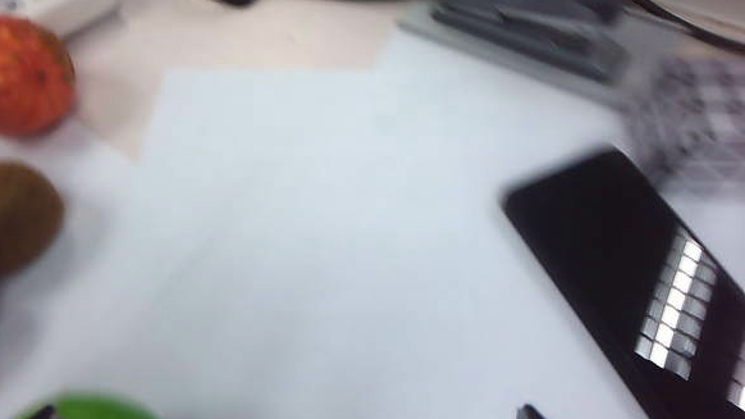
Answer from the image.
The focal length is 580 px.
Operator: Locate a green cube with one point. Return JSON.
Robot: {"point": null}
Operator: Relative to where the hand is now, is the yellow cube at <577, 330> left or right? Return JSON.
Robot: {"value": null}
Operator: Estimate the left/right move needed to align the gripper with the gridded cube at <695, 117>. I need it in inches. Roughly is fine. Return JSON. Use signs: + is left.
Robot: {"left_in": -7}
